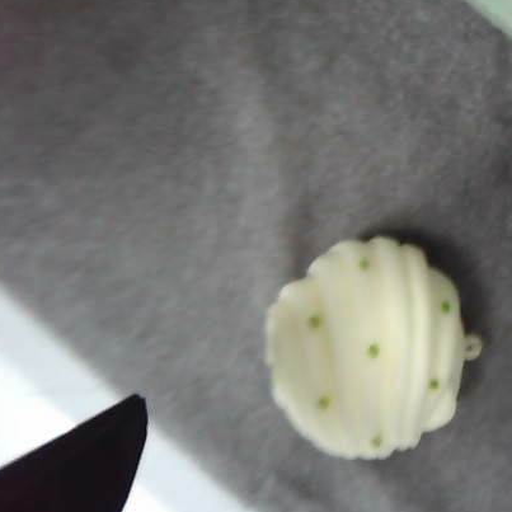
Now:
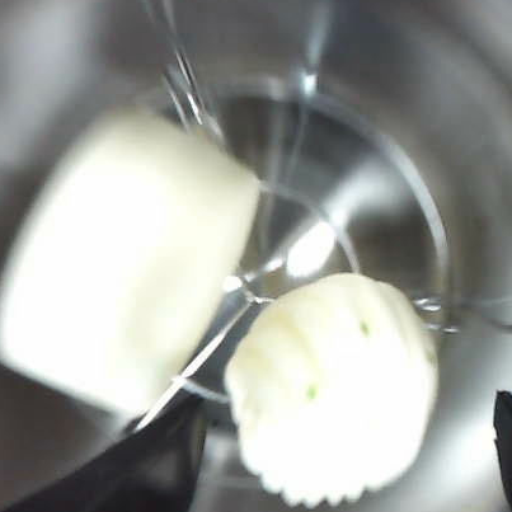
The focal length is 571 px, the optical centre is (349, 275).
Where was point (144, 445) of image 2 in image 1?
on the gripper
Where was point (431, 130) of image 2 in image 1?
out of view
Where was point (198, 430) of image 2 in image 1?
on the gripper
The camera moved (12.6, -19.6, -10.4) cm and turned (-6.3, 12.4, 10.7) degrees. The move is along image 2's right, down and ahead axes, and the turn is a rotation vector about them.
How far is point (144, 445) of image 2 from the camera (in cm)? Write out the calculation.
Match in image 1: it moves with the camera, so can't triangulate
Depth ~ 9.8 cm
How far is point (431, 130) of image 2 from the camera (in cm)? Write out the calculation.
Match in image 1: out of view, so can't triangulate
Depth ~ 21.9 cm
